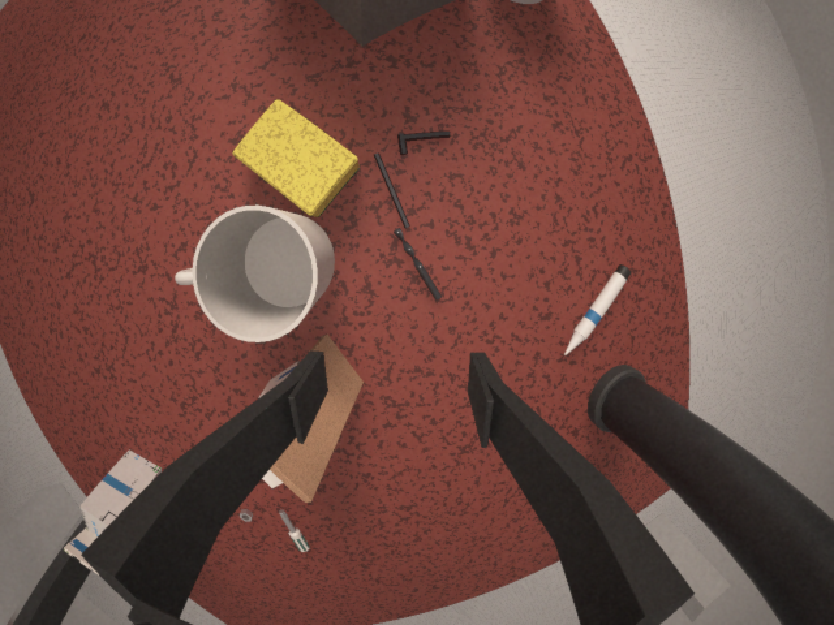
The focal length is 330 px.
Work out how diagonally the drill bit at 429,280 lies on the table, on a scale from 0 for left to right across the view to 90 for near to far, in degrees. 58 degrees
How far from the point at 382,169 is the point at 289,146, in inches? 3 inches
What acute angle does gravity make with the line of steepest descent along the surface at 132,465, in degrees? 0 degrees
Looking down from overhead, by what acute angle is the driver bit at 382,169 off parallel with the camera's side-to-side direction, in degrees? 67 degrees
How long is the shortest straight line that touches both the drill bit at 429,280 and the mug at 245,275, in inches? 2 inches
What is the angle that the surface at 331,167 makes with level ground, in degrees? 0 degrees
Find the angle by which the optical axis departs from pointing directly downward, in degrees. 15 degrees
